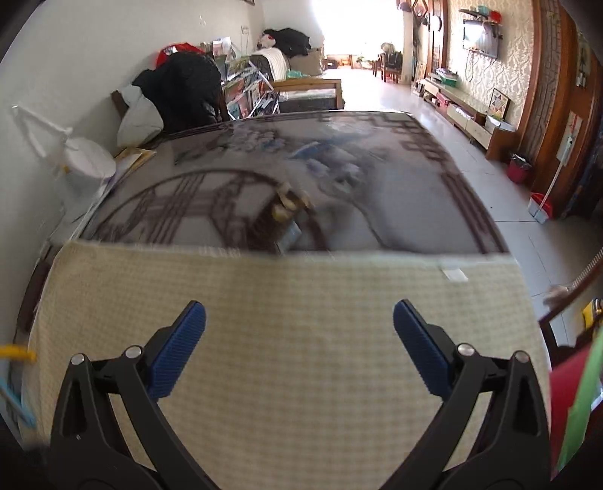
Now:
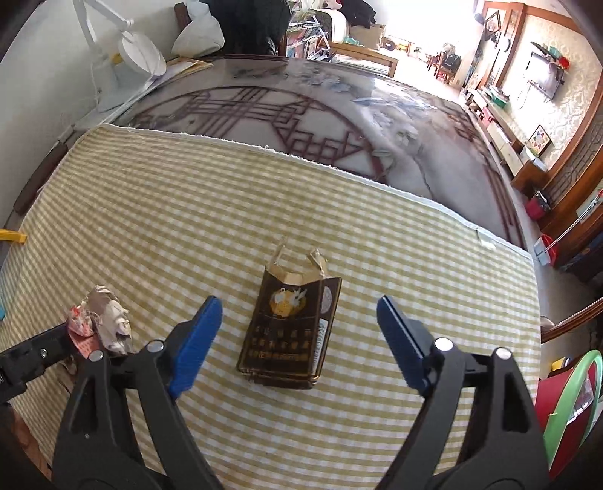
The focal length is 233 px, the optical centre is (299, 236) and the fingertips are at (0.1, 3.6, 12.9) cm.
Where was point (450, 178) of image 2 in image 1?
[401, 210]
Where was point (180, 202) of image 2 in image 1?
[146, 322]
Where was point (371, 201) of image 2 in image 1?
[312, 282]
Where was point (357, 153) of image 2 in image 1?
[294, 224]
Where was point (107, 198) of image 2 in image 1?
[89, 322]
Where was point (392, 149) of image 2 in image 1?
[331, 204]
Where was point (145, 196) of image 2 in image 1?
[118, 320]
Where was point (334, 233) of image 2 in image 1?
[278, 331]
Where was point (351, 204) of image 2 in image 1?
[290, 293]
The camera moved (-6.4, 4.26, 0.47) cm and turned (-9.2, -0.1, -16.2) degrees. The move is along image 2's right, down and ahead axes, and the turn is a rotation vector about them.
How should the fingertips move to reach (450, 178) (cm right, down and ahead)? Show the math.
In image 1: (401, 210)
Lens distortion: too large to triangulate
Estimated depth ≈ 25.2 cm
Right of the camera ≈ 19.9 cm
Down from the camera ≈ -7.7 cm
Offset = (right, down, depth) − fingertips = (19.9, -7.7, 25.2) − (0.1, 3.6, 12.9) = (19.8, -11.3, 12.3) cm
Between the fingers? no
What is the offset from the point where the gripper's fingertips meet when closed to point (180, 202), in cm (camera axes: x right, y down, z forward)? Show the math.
In image 1: (146, 322)
Lens distortion: too large to triangulate
Estimated depth ≈ 19.7 cm
Right of the camera ≈ -11.3 cm
Down from the camera ≈ -3.3 cm
Offset = (right, down, depth) − fingertips = (-11.3, -3.3, 19.7) − (0.1, 3.6, 12.9) = (-11.4, -6.9, 6.8) cm
Between the fingers? no
